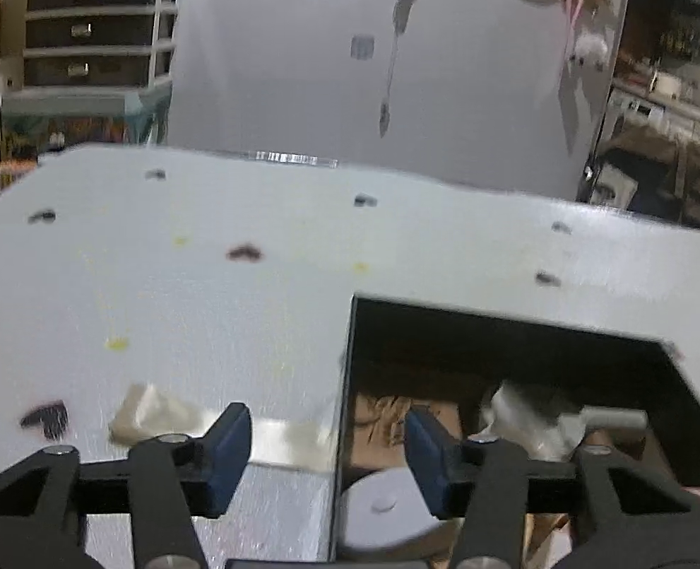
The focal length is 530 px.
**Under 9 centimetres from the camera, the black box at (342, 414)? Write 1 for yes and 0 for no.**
0

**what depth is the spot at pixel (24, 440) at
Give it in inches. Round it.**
approximately 9 inches

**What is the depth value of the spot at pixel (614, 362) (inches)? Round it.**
approximately 12 inches

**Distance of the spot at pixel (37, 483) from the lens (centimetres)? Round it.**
approximately 8 centimetres

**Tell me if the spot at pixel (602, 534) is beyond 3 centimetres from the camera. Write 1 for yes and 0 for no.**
1

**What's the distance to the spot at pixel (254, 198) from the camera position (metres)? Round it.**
approximately 0.56 metres

